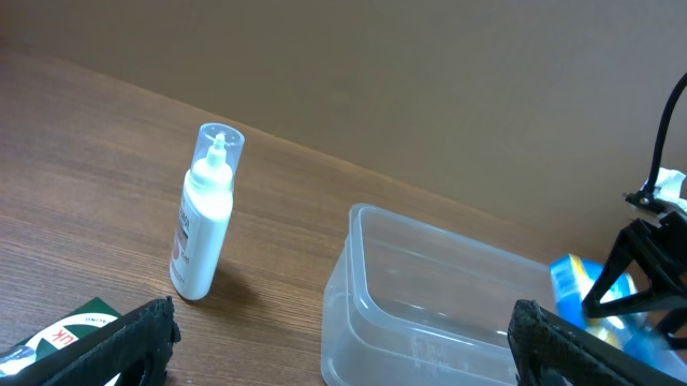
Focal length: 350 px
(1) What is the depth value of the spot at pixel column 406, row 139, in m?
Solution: About 0.612 metres.
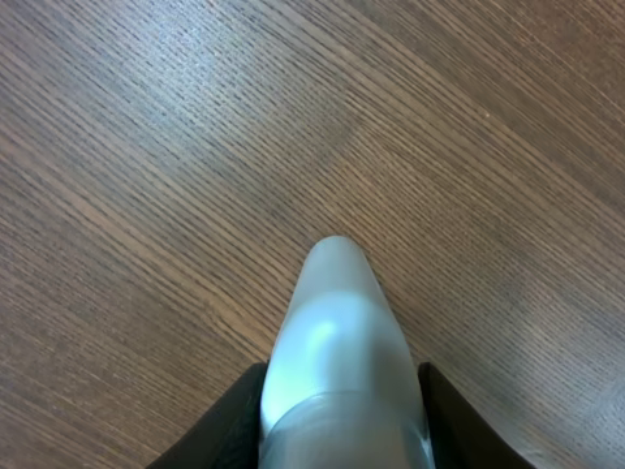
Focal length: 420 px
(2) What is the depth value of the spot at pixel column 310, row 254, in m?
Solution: About 0.168 metres.
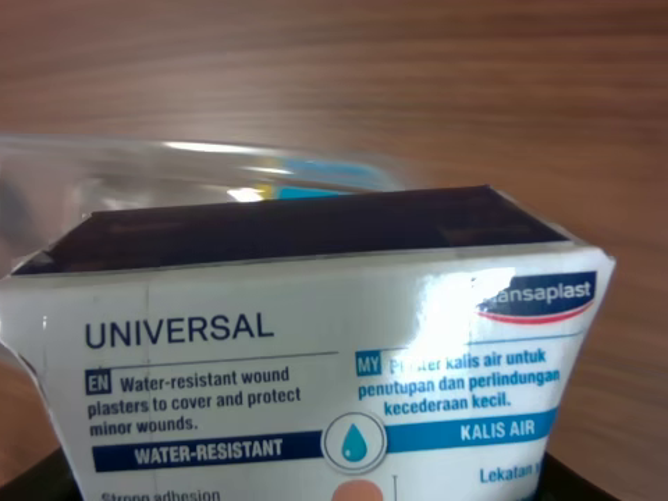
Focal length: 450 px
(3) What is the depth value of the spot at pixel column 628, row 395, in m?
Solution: About 0.224 metres.
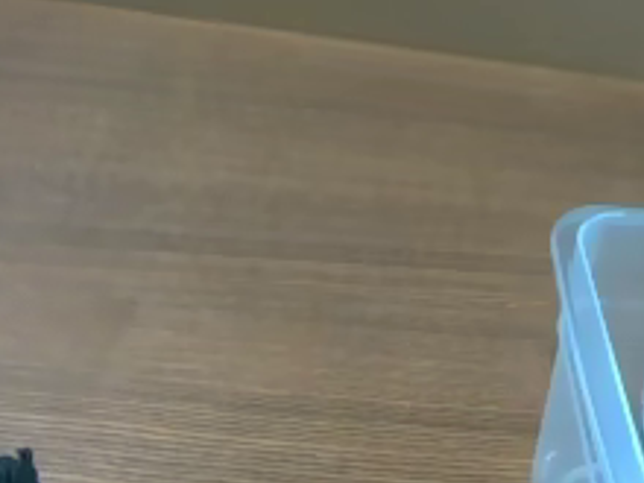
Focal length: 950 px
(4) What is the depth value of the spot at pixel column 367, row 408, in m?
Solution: About 0.352 metres.
